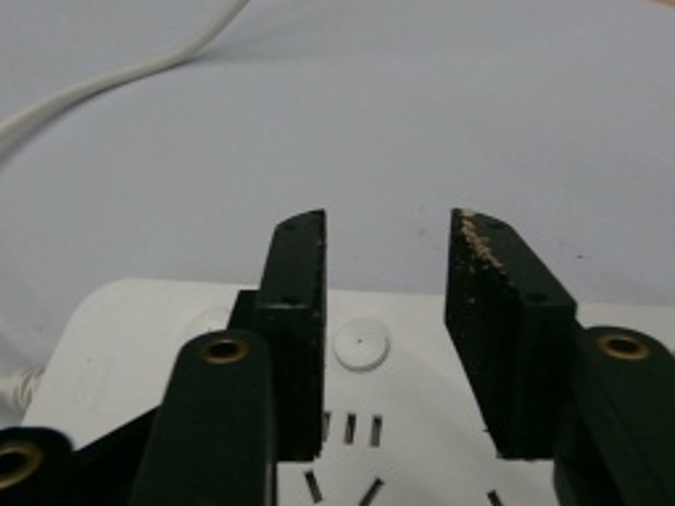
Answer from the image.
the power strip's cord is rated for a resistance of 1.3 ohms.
Question: How far off is the round button at <362, 346> from whoever took this picture?
Answer: 15.1 cm

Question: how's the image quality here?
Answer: it's a bit soft and grainy, with dim, fairly even lighting.

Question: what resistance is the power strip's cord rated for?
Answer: 1.3 ohms

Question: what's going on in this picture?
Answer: a black two-fingered gripper is open over a white power strip with round buttons and socket slots, with a white cable lying on the pale surface behind it.

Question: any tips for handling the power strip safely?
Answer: keep the gripper tips out of the socket slots and don't yank on the cord.

